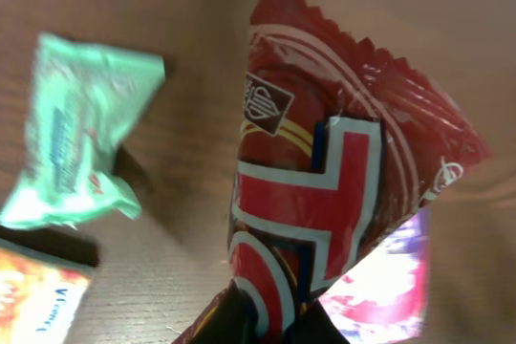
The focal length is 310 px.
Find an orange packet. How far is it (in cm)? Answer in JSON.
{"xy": [16, 296], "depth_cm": 17.8}
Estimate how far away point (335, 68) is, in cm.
6.5
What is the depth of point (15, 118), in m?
0.21
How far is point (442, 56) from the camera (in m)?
0.34
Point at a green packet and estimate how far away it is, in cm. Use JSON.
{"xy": [78, 135], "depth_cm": 18.1}
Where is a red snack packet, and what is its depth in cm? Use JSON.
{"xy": [341, 182], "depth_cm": 6.2}
